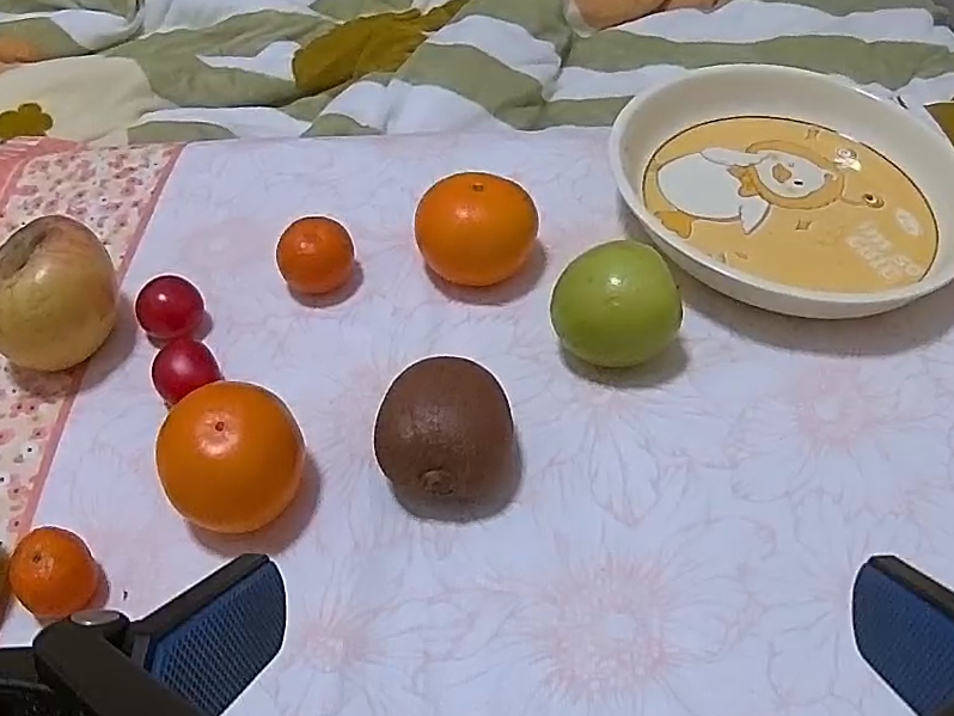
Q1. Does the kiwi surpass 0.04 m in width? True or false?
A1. True

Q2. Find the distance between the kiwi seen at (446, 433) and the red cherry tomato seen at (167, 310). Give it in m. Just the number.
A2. 0.159

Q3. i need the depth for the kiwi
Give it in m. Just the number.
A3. 0.323

